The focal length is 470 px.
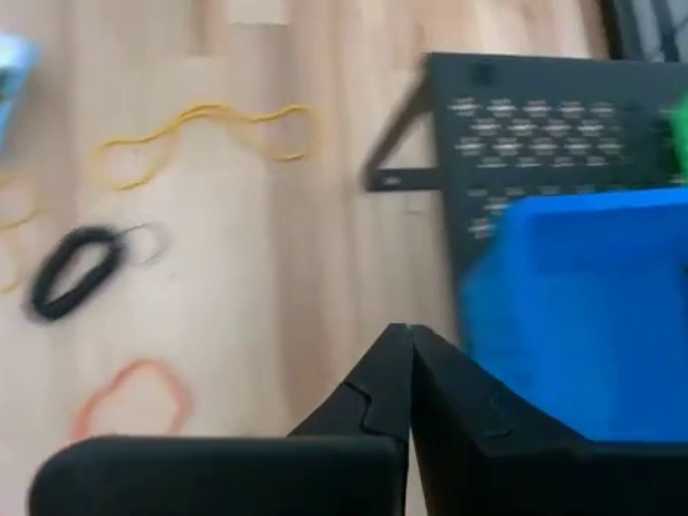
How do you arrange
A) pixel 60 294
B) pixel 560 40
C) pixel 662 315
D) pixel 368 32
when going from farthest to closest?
pixel 560 40 > pixel 368 32 > pixel 60 294 > pixel 662 315

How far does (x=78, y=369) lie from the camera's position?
0.268 m

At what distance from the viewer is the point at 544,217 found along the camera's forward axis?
126 millimetres

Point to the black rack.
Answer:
[548, 127]

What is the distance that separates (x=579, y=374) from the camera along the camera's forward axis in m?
0.171

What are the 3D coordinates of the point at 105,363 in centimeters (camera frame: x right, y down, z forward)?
(-13.3, 5.9, 27.1)

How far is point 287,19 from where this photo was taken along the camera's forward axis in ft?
1.072

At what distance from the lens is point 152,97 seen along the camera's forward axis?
0.302 metres

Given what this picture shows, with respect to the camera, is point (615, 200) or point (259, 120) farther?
point (259, 120)

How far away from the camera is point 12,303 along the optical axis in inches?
10.56

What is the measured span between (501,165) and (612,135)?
0.055m

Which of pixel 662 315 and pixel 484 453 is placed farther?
pixel 662 315

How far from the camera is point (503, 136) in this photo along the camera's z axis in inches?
7.16

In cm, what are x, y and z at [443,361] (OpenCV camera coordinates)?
(1.8, 1.8, 8.3)

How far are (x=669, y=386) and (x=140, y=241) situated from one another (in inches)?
10.86

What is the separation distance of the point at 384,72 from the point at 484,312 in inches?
9.31

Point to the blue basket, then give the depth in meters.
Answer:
(637, 317), 0.178 meters

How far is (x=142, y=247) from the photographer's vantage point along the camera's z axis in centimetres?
28.5

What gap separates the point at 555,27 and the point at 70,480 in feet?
1.409
